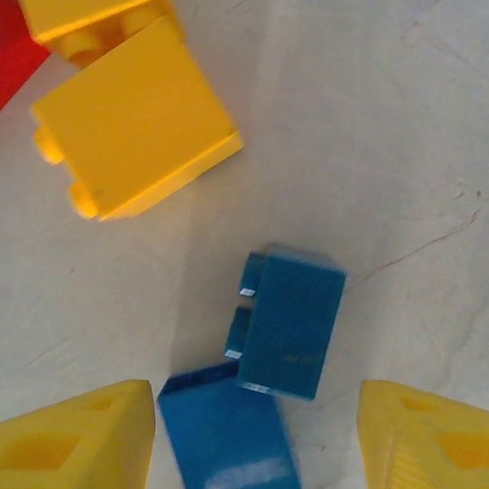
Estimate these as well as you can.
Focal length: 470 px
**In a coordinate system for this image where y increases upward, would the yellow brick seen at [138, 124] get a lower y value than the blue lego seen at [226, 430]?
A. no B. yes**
A.

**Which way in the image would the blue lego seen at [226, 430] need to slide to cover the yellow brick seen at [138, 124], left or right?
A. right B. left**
B.

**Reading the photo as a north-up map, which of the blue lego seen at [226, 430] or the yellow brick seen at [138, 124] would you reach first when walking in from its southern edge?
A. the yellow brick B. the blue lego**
B.

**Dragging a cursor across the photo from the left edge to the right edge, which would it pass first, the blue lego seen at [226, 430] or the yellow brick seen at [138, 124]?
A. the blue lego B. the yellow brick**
B.

